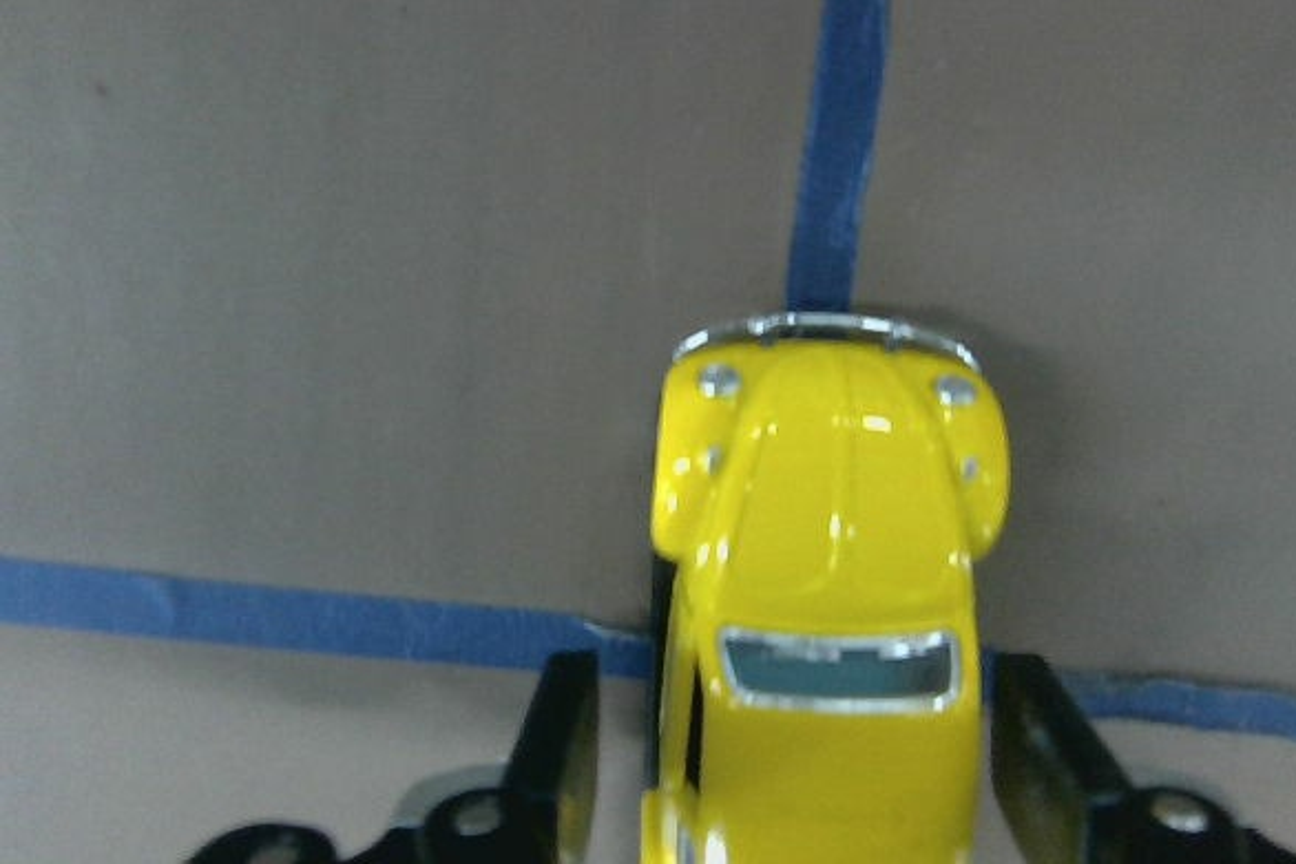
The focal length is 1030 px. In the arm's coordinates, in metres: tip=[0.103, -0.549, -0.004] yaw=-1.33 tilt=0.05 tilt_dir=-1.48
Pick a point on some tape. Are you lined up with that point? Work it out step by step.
Tape: at (852, 47)
Going straight down, the gripper lands at: (793, 705)
Error right in the picture ≈ 0.010 m
Error up in the picture ≈ 0.099 m
Picture right, in the arm's axes = (cos(yaw), sin(yaw)) = (cos(-1.33), sin(-1.33)) = (0.238, -0.971)
Picture up, in the arm's axes = (-sin(yaw), cos(yaw)) = (0.971, 0.238)
Move = error right × picture right + error up × picture up = 0.010 × (0.238, -0.971) + 0.099 × (0.971, 0.238) = (0.099, 0.014) m
New position = tip + move = (0.103, -0.549) + (0.099, 0.014) = (0.202, -0.535) m
Distance to move = √(0.099² + 0.014²) = 0.100 m
Lined up (within 0.02 m)? 0.100 ≥ 0.02, so no
